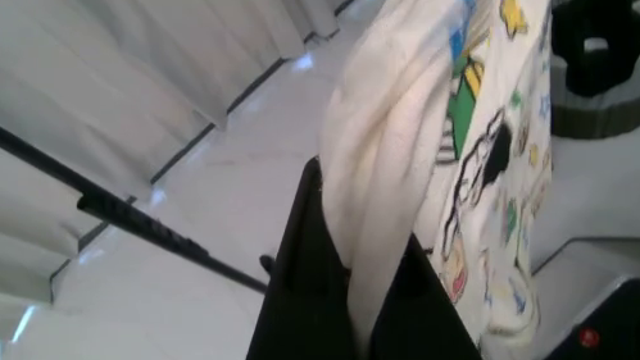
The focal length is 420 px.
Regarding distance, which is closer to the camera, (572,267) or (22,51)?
(572,267)

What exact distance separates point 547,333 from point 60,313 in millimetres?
1475

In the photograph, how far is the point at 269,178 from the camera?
4.491ft

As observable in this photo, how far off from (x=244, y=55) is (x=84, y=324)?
107.1 cm

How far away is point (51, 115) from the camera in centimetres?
116.4

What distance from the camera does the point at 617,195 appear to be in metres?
1.000

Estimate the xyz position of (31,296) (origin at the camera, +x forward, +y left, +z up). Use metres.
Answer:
(1.390, 1.003, -0.406)

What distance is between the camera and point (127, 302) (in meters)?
1.333

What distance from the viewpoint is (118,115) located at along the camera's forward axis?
130.3cm

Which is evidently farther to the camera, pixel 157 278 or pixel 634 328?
pixel 157 278

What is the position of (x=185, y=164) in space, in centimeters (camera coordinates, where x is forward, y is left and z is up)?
(151.6, 49.9, 5.6)

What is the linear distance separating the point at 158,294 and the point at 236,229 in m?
0.325

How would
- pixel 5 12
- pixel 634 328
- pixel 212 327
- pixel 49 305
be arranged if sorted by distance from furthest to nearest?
pixel 49 305 → pixel 212 327 → pixel 5 12 → pixel 634 328

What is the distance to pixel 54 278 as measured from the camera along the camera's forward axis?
1477 millimetres

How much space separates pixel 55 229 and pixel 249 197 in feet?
2.352

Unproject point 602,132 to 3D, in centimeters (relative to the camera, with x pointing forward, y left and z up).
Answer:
(103.6, -68.8, 11.6)

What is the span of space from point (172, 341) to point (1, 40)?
926 millimetres

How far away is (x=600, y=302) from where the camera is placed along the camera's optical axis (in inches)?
27.60

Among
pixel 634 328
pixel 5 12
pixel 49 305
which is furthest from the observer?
pixel 49 305

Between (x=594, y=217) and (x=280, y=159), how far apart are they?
0.885 meters

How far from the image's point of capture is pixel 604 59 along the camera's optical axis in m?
0.809

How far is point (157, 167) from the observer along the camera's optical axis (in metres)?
1.524

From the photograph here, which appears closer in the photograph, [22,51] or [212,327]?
[22,51]
